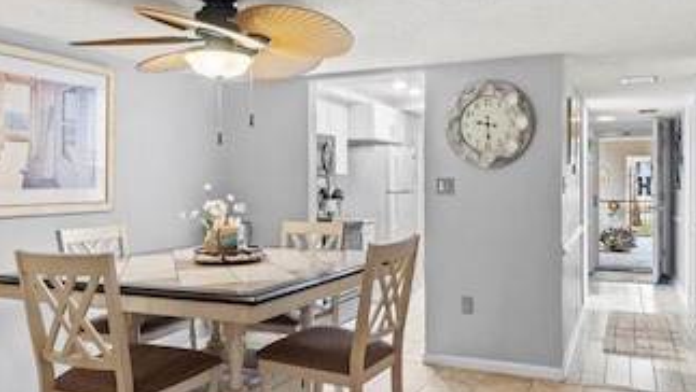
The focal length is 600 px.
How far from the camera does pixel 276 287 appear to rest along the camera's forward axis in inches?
87.3

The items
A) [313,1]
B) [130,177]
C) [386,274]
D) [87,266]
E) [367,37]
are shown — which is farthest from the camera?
[130,177]

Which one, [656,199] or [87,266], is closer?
[87,266]

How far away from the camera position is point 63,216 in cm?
360

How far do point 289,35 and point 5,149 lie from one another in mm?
1863

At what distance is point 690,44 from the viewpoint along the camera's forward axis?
346cm

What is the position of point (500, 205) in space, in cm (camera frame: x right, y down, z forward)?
(104, 6, 401)

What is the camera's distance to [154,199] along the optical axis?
426 cm

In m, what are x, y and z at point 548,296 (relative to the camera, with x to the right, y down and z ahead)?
(1.31, 0.65, 3.84)

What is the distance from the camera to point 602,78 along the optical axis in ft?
15.4

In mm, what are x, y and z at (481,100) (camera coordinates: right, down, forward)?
(917, -654, 4028)

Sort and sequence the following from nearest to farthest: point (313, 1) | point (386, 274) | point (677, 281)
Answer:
point (386, 274), point (313, 1), point (677, 281)

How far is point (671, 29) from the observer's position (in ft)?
10.4

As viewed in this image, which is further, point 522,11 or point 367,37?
point 367,37

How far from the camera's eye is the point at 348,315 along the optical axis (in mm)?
5311

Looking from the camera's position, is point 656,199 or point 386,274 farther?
point 656,199

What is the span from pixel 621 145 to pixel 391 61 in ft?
26.6

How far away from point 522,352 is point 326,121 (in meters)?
2.80

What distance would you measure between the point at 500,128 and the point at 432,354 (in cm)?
165

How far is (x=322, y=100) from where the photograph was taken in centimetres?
559

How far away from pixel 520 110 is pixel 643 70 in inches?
45.5

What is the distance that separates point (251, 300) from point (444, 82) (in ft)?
8.59

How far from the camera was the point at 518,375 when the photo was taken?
154 inches
